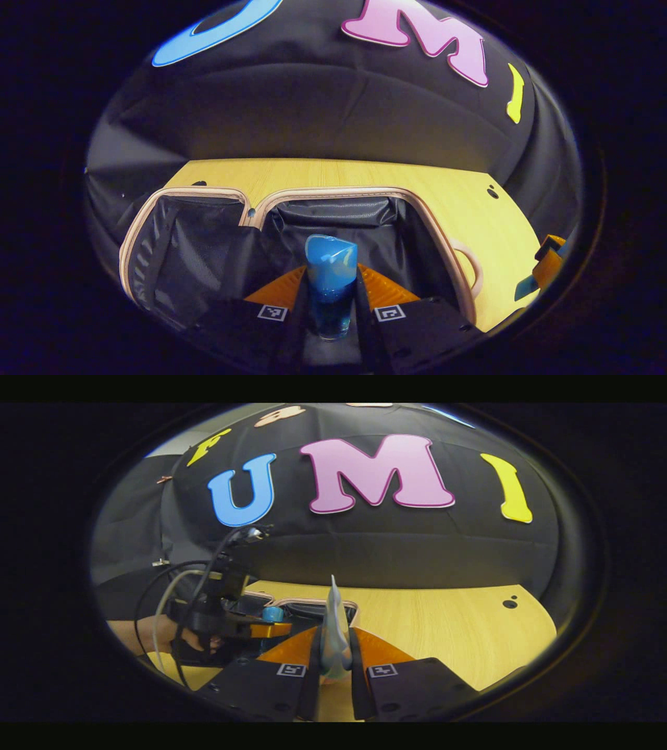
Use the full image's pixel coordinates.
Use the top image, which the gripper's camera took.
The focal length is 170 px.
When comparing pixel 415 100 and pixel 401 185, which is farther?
pixel 401 185

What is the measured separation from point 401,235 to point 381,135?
0.241 metres

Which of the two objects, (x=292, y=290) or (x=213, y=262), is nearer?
(x=292, y=290)

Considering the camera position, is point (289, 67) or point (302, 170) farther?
point (302, 170)

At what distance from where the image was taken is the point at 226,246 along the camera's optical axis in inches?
6.13

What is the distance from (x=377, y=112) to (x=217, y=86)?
1.032ft

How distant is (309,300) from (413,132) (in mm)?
391

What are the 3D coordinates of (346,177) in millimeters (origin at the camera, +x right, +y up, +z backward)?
(20, 34, -377)

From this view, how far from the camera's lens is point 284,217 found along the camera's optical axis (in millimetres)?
235

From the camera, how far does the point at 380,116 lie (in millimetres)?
297

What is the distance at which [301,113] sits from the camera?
0.281 meters

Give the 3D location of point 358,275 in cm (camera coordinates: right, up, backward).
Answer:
(1.7, -7.5, -11.7)

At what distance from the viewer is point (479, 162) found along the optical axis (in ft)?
1.386

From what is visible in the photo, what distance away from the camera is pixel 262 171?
0.382 m

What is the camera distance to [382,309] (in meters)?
0.064

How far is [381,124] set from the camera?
317 millimetres

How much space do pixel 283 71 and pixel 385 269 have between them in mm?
380
